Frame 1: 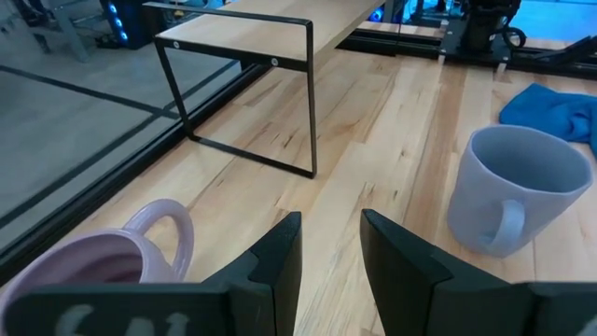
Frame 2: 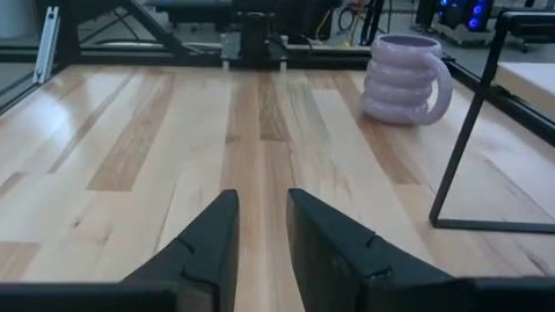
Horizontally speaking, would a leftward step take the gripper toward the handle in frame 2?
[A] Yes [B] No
[B] No
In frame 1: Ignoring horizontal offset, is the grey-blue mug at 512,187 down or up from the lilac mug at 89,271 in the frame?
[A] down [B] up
[B] up
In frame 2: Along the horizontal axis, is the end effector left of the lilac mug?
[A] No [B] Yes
[B] Yes
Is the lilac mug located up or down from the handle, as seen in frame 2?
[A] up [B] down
[A] up
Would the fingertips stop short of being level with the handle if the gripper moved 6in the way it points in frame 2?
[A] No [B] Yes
[B] Yes
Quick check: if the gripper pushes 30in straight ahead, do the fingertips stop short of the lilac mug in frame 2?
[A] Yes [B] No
[B] No
